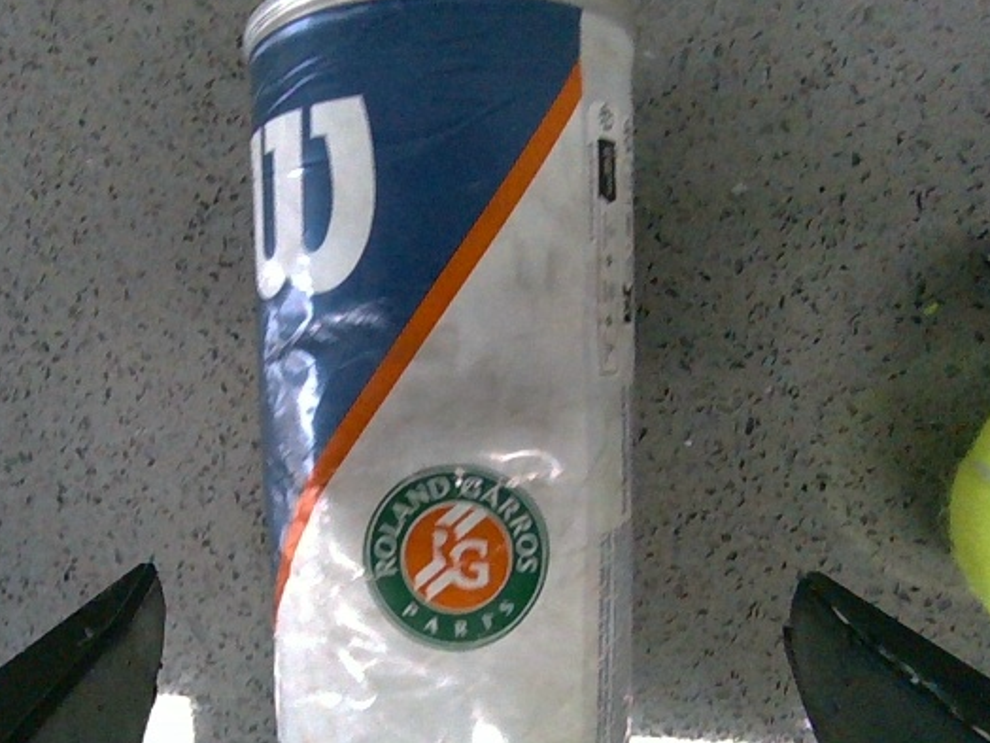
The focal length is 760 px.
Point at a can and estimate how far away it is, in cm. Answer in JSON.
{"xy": [441, 148], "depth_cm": 10.9}
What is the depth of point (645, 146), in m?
0.18
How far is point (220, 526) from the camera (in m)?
0.20
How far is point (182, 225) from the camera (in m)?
0.20
